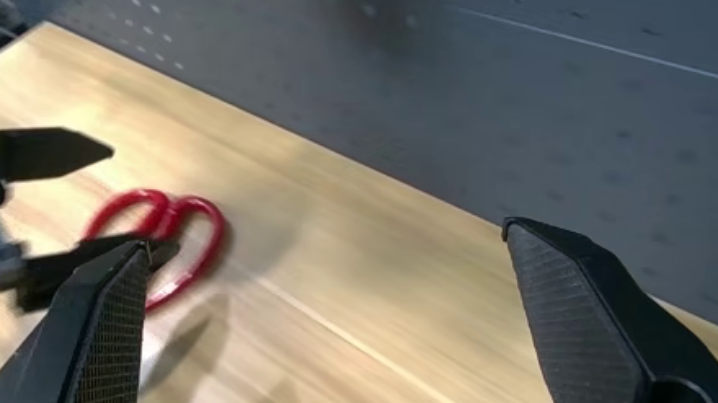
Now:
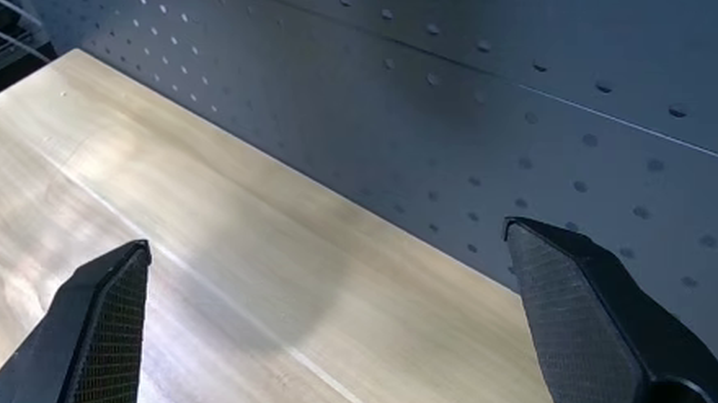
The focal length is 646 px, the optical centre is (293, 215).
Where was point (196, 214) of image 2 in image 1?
[168, 165]
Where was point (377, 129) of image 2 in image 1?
[329, 66]
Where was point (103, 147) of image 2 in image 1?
[76, 111]
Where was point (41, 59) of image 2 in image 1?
[14, 37]
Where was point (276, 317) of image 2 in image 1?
[246, 251]
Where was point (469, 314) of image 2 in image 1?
[425, 233]
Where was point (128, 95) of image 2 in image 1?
[98, 61]
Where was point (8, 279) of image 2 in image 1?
out of view
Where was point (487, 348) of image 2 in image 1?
[442, 262]
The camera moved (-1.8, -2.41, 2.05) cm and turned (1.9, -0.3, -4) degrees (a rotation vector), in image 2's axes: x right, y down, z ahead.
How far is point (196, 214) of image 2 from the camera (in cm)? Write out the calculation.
Match in image 1: (168, 165)
Lens distortion: small
Without the rotation = (168, 165) rotated by (-1.9, 0.3, 4) degrees = (175, 178)
Shift in y = 178 − 214 = -36 px
Pixels from centre = 178 − 215 = -37 px
Depth = (focal length × move down − pixels from centre × move ahead) ÷ shift = (646 × (-2.41) − (-37) × 2.05) ÷ (-36) = (-1556.86 − (-75.85)) ÷ (-36) = -1481.01 ÷ (-36) = 41.1 cm
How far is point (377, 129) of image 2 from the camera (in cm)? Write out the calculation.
Match in image 1: (329, 66)
Lens distortion: small
Without the rotation = (329, 66) rotated by (-1.9, 0.3, 4) degrees = (342, 91)
Shift in y = 91 − 129 = -38 px
Pixels from centre = 91 − 215 = -124 px
Depth = (focal length × move down − pixels from centre × move ahead) ÷ shift = (646 × (-2.41) − (-124) × 2.05) ÷ (-38) = (-1556.86 − (-254.2)) ÷ (-38) = -1302.66 ÷ (-38) = 34.3 cm
